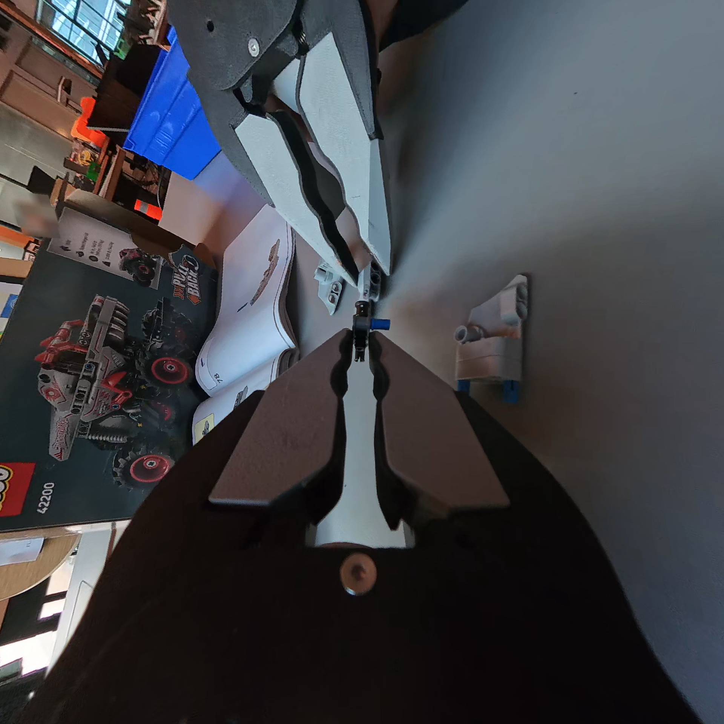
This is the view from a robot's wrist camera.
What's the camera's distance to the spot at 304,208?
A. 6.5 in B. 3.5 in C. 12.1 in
A
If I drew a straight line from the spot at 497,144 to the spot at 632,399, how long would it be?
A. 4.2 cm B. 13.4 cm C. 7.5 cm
B
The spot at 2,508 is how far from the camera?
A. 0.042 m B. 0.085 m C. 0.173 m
C
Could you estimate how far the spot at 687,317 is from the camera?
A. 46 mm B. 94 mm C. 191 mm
B
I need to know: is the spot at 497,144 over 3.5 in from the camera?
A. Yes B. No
A
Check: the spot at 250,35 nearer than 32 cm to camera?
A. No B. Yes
B
